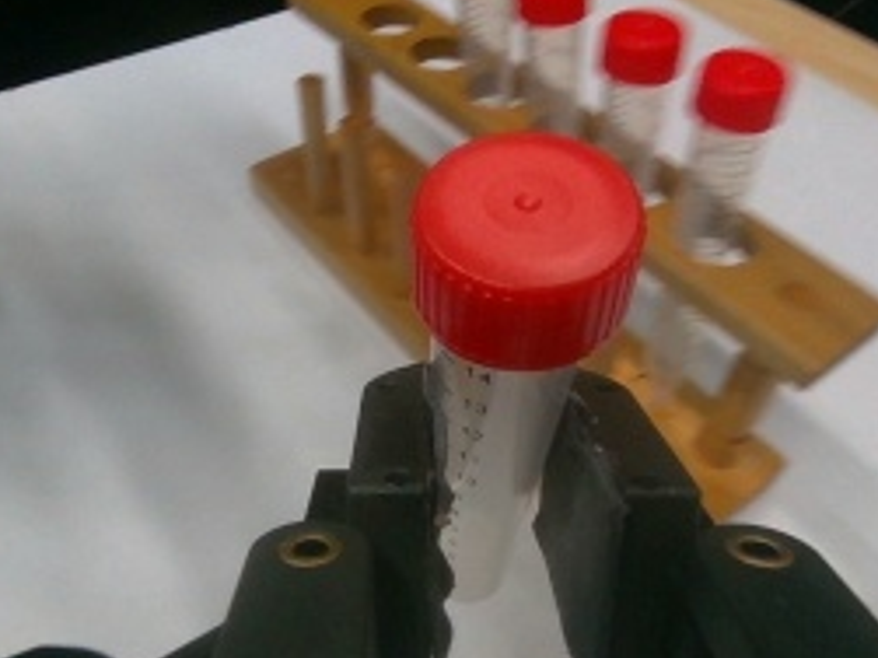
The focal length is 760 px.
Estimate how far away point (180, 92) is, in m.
0.41
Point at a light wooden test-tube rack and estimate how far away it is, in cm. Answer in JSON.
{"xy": [827, 320], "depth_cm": 18.8}
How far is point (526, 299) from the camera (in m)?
0.06
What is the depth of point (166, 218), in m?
0.34
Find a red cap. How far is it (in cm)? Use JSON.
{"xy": [526, 211], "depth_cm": 6.6}
